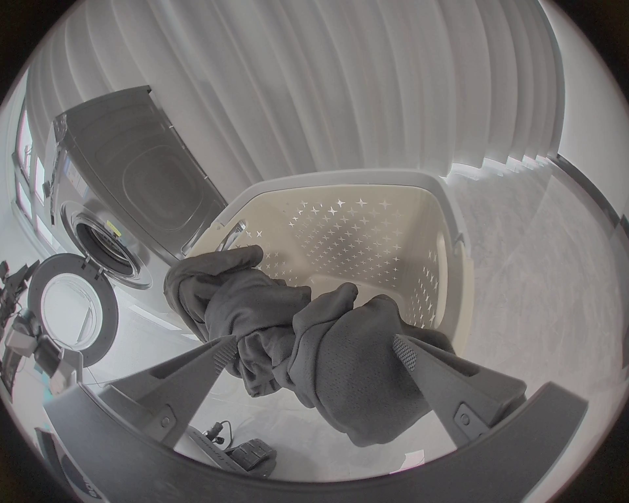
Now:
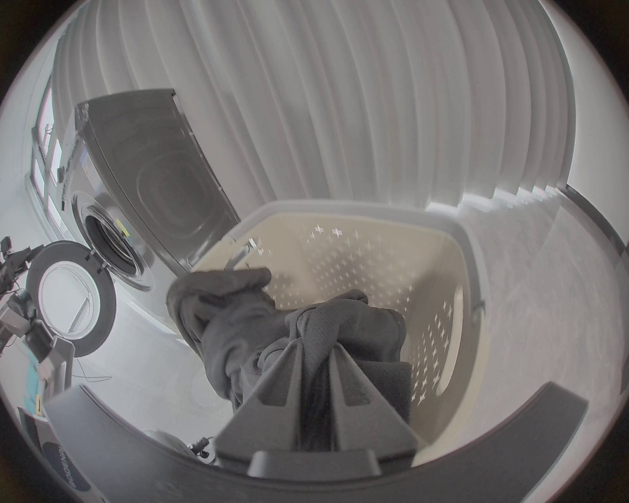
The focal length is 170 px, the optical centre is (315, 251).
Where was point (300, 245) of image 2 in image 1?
[289, 222]
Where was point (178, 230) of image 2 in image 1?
[168, 223]
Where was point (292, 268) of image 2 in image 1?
[283, 246]
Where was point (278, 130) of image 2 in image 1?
[258, 112]
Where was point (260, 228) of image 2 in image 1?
[247, 210]
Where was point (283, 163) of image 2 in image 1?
[266, 145]
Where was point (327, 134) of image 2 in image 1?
[307, 111]
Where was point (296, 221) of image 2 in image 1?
[281, 199]
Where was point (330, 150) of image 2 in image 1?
[312, 127]
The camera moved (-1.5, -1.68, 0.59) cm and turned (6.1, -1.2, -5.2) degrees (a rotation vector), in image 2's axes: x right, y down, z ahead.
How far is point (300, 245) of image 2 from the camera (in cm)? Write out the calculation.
Match in image 1: (289, 222)
Lens distortion: small
With the camera's turn undone = (289, 222) rotated by (-6.1, 1.2, 5.2) degrees = (295, 238)
Parallax in y = 238 - 245 = -7 px, too small to triangulate
Depth by eye ≈ 39.8 cm
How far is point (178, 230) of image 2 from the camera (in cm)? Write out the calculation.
Match in image 1: (168, 223)
Lens distortion: too large to triangulate
Depth by eye ≈ 41.7 cm
